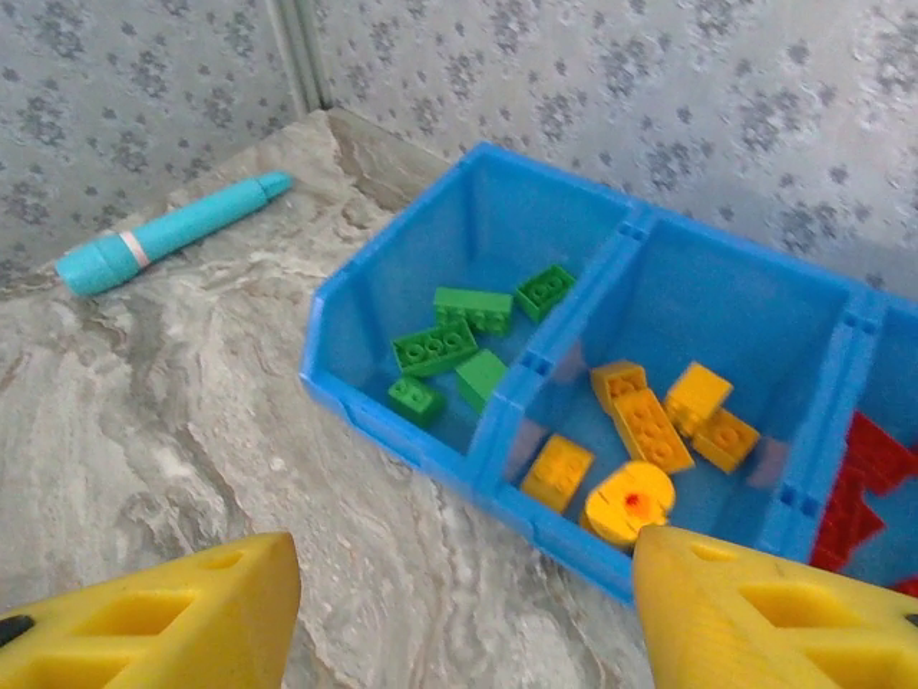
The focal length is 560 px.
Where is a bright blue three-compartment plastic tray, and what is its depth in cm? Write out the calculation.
Position in the image: (670, 293)
Opposite edges: (541, 548), (667, 211)
Size in pixels = sqrt((667 - 541)^2 + (548 - 211)^2) = 360 px
Physical size: about 25.0 cm
Distance = focal length * physical size / size in pixels = 560 * 25.0 / 360 = 38.9 cm
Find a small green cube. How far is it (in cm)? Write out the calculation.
Position in the image: (416, 401)
Opposite edges: (391, 386), (438, 414)
Size in pixels = sqrt((438 - 391)^2 + (414 - 386)^2) = 55 px
Physical size: about 4.2 cm
Distance = focal length * physical size / size in pixels = 560 * 4.2 / 55 = 42.8 cm
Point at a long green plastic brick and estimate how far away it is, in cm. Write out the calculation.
Position in the image: (485, 309)
Opposite edges: (435, 305), (510, 315)
Size in pixels = sqrt((510 - 435)^2 + (315 - 305)^2) = 76 px
Physical size: about 6.3 cm
Distance = focal length * physical size / size in pixels = 560 * 6.3 / 76 = 46.4 cm
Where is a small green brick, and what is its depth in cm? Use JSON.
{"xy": [542, 290], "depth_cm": 48.6}
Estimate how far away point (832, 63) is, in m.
0.34
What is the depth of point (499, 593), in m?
0.36
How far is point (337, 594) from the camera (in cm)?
36.5
